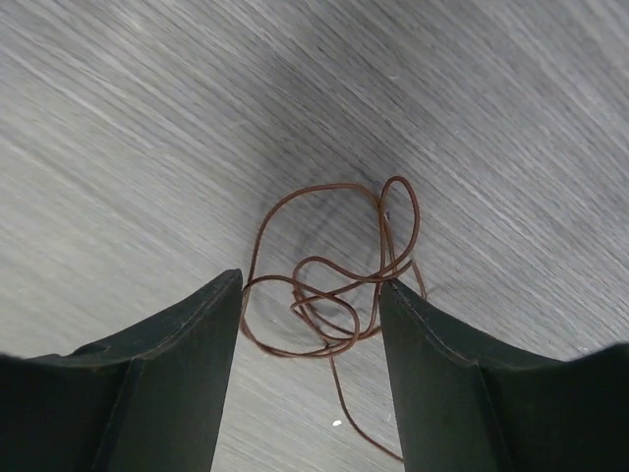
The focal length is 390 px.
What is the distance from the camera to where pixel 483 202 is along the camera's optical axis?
15.3 centimetres

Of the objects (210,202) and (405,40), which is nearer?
(405,40)

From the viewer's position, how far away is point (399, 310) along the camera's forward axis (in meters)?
0.114

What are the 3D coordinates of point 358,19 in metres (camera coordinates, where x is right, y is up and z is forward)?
(0.014, 0.073, 0.128)

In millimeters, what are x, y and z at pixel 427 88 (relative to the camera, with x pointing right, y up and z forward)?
(40, 52, 136)

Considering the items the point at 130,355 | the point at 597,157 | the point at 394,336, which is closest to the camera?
the point at 130,355

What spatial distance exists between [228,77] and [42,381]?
12.1 cm

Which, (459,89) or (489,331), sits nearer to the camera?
(459,89)

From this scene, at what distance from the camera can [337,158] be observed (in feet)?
0.493

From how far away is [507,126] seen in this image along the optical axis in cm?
14.0

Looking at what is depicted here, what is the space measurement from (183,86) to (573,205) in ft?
0.518

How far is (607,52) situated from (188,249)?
0.175 m

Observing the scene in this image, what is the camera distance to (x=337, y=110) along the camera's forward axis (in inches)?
5.60

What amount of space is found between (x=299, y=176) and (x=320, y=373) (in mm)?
107

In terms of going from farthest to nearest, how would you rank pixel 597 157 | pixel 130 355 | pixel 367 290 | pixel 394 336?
pixel 367 290 > pixel 597 157 > pixel 394 336 > pixel 130 355

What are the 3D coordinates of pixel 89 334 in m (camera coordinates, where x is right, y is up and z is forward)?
(-0.120, -0.053, 0.202)

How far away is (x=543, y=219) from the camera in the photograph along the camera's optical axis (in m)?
0.155

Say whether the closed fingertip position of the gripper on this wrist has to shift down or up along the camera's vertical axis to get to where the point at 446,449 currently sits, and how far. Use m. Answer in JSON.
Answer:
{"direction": "down", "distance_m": 0.025}

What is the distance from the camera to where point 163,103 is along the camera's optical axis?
0.146 metres

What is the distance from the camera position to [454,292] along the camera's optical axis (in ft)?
0.569

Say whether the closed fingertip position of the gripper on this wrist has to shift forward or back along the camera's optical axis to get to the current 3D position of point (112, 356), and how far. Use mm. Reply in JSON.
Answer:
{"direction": "back", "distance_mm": 80}

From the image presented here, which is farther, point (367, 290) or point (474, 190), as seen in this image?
point (367, 290)

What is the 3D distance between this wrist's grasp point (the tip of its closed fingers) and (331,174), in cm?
4.3

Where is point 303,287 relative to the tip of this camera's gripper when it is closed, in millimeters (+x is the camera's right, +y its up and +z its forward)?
(-3, -6, 27)

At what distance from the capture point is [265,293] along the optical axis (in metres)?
0.181

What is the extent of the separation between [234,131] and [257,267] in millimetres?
61
